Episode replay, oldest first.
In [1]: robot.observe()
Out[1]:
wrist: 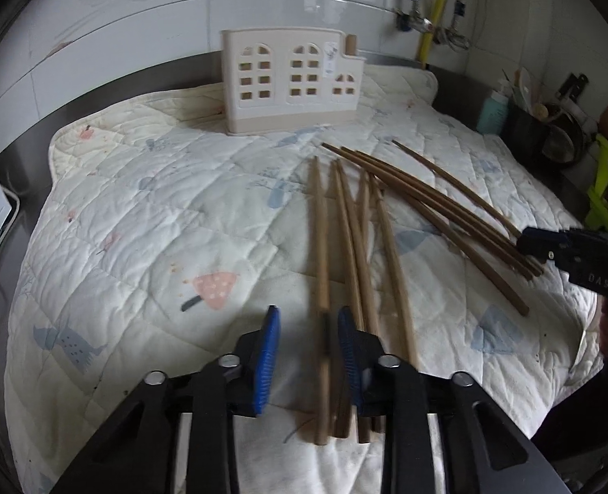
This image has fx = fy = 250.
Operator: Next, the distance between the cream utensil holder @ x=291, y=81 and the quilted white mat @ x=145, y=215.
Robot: approx. 9 inches
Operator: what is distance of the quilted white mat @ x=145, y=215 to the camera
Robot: approx. 7 inches
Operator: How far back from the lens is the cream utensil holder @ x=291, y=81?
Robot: approx. 10 inches
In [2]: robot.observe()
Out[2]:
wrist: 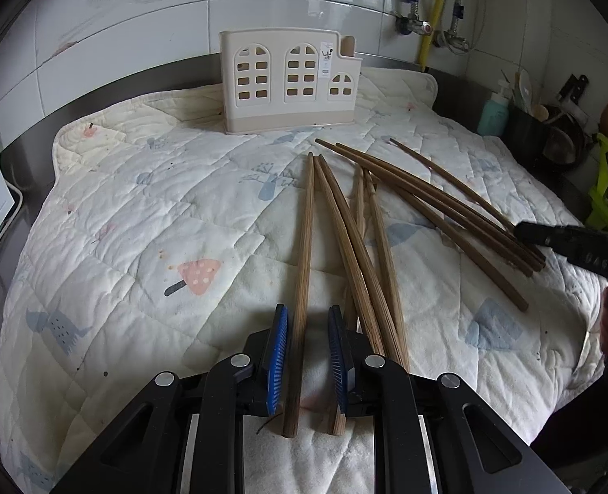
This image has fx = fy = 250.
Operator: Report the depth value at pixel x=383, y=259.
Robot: approx. 6 inches
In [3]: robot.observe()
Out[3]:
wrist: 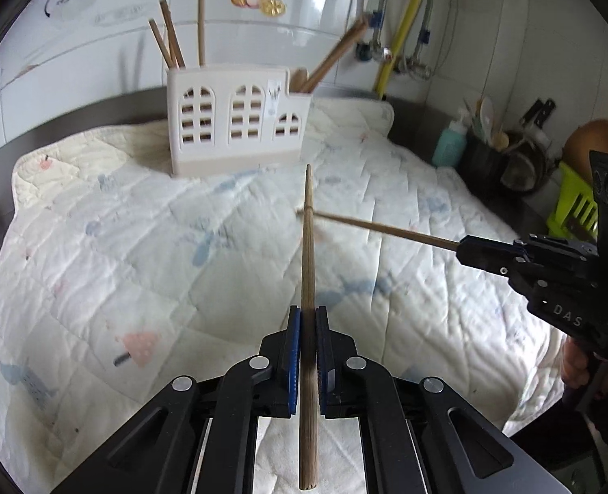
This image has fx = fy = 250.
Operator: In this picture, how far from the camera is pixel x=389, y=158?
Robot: approx. 18 inches
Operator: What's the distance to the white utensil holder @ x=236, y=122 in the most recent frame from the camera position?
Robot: approx. 11 inches
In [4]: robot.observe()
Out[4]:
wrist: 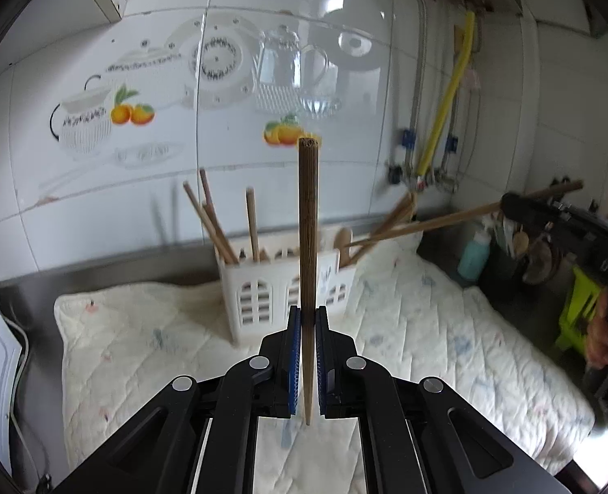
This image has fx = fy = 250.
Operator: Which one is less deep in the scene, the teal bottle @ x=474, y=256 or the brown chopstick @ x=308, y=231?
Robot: the brown chopstick
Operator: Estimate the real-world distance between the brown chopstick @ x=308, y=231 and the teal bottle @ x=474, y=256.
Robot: approx. 23 inches
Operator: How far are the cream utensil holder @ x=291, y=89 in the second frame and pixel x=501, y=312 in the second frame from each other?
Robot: approx. 13 inches
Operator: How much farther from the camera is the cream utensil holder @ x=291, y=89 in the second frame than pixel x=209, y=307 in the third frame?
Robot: 4 inches
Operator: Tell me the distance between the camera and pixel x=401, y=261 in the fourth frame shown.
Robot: approx. 22 inches
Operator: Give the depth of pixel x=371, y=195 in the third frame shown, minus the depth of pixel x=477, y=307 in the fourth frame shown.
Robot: -4 inches
